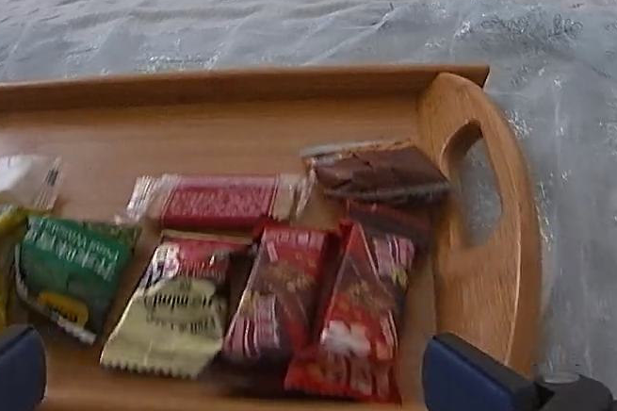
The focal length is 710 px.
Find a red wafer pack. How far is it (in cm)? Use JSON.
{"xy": [178, 202], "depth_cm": 30.0}
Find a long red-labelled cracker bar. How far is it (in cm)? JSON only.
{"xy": [272, 321], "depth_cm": 21.6}
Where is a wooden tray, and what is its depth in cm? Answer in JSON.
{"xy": [115, 130], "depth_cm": 38.6}
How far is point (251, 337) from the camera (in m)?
0.211
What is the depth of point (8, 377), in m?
0.117
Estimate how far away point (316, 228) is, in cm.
28.0
